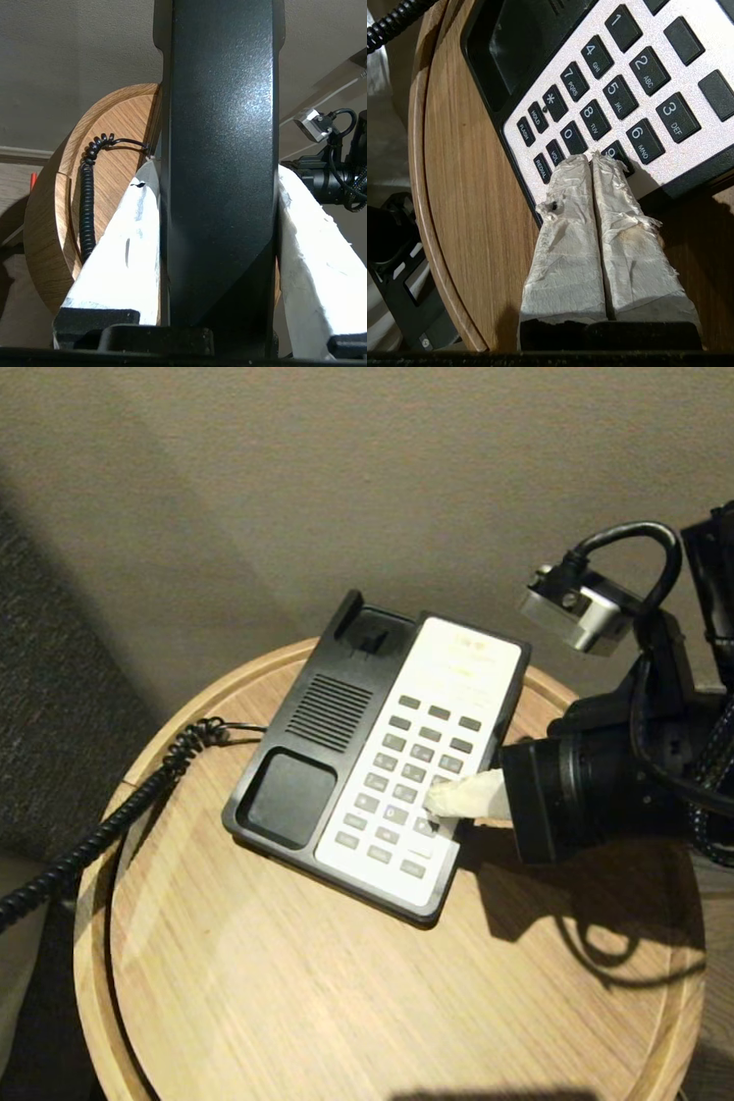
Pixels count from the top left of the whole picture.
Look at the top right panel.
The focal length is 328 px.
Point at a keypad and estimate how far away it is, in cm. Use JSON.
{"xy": [621, 97], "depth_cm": 12.7}
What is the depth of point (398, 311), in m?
0.50
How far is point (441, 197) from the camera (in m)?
0.30
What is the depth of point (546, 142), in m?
0.16
